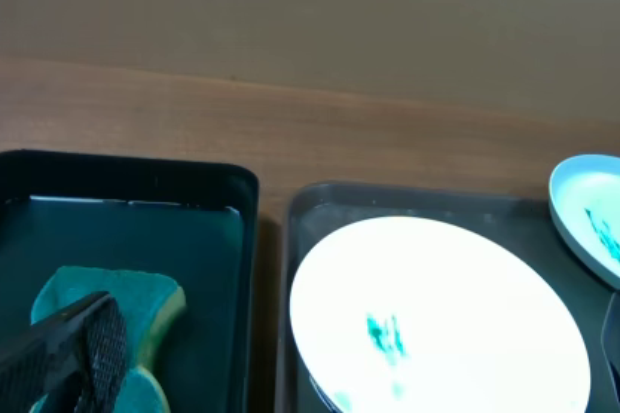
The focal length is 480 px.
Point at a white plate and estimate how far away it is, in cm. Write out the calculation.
Location: (434, 330)
Edge pixels: (290, 314), (570, 314)
Span in pixels = 570 - 290 = 280 px
Real span ~ 18.3 cm
Depth = focal length * real span / span in pixels = 480 * 18.3 / 280 = 31.4 cm
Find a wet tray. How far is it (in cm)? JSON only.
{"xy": [507, 219], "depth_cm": 44.1}
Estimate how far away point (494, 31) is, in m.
0.607
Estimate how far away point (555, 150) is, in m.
0.590
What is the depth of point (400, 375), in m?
0.278
